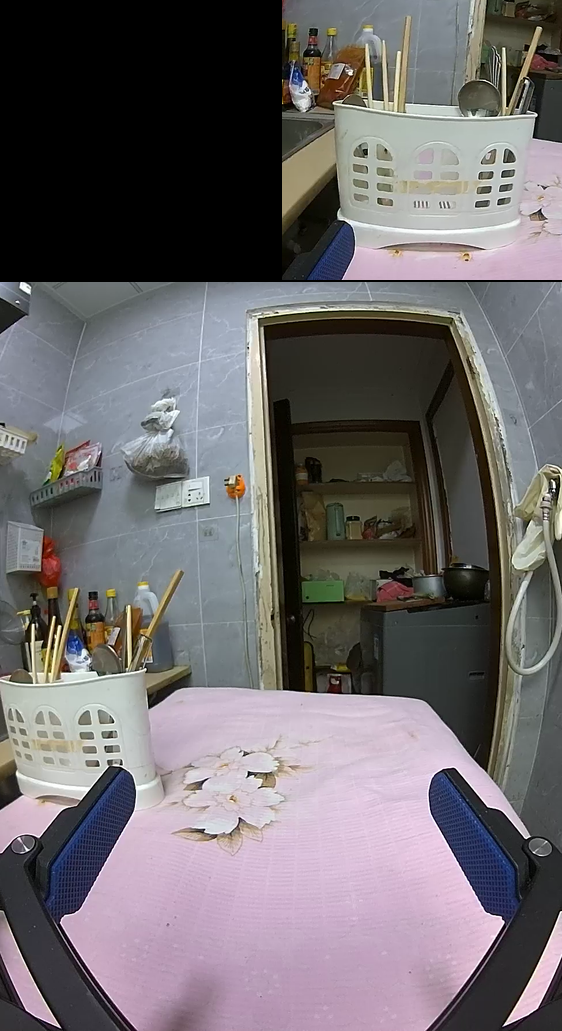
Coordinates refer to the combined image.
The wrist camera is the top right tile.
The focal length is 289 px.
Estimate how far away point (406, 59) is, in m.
0.290
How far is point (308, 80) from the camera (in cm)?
81.6
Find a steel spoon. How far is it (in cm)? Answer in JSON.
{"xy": [479, 100], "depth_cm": 27.7}
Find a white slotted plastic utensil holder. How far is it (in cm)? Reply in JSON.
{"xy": [434, 169], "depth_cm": 23.1}
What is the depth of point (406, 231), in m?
0.243
